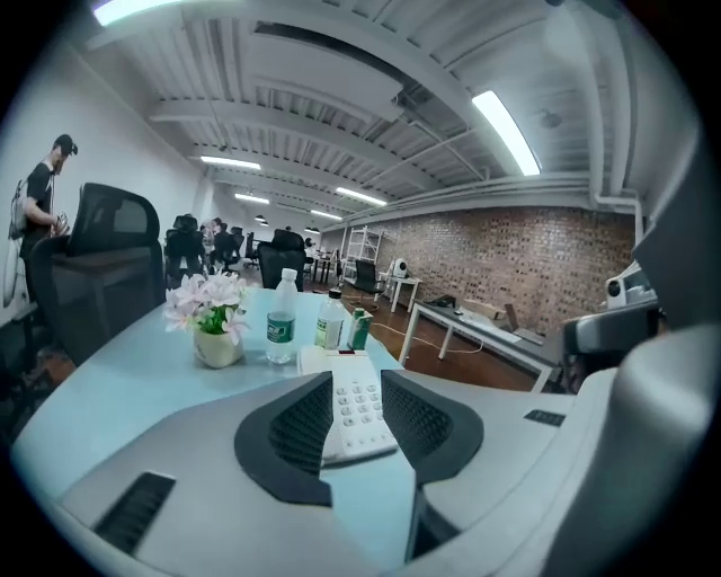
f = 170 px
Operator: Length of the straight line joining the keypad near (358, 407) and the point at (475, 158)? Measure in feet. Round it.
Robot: 10 feet
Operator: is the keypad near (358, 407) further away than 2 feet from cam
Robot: no
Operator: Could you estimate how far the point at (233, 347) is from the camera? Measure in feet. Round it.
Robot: 1 foot
